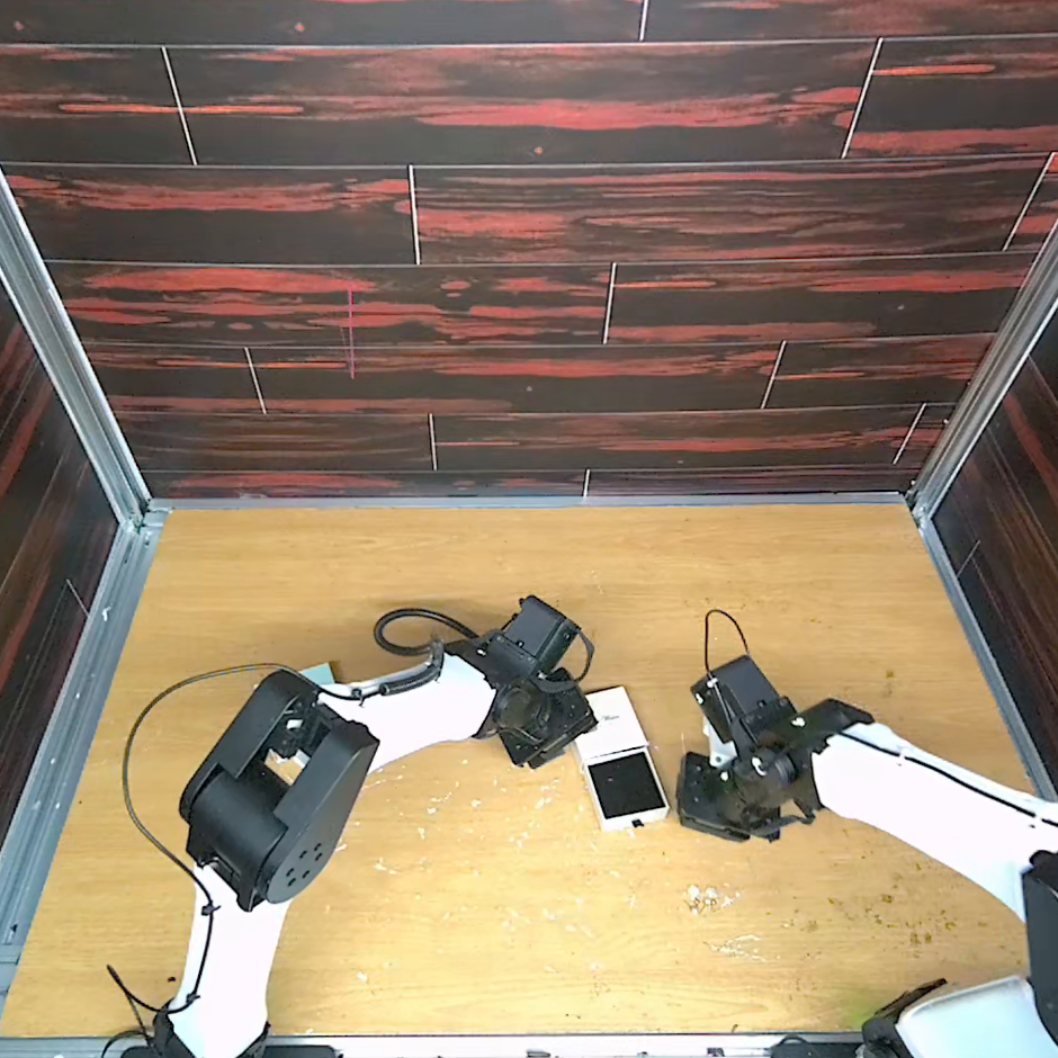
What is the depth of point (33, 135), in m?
0.843
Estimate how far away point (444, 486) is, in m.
1.245
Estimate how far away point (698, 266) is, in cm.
95.0
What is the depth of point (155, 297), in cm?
98.6
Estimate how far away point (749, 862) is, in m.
0.890
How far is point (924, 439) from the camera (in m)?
1.174
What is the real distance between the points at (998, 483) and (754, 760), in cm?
67.2
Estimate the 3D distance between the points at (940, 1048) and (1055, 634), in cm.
56.6
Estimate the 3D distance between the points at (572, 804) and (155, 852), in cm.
50.8
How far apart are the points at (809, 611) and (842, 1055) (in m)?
0.532
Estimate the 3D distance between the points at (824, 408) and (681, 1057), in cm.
80.9
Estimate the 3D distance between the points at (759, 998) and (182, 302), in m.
0.995
